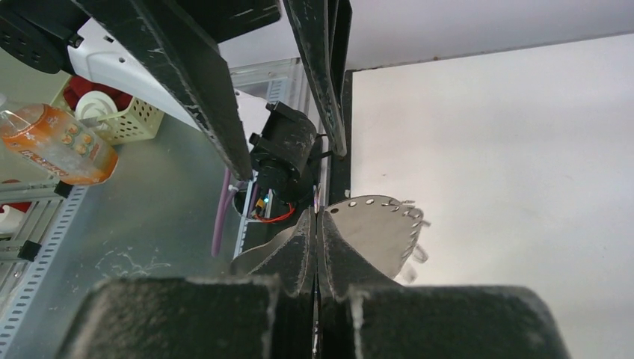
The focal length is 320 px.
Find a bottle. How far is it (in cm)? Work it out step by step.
Position in the image: (42, 134)
Endpoints: (37, 165), (67, 113)
Size in pixels = √((67 − 37)² + (165 − 113)²) = 60 px
Actual size ≈ 10.1 cm
Distance from the camera = focal length × actual size ÷ size in pixels = 320 × 10.1 ÷ 60 = 53.9 cm
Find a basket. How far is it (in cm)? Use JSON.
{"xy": [126, 126], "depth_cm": 59.7}
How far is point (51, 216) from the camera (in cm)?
59.1
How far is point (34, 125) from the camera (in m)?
0.484
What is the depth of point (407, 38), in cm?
60.3
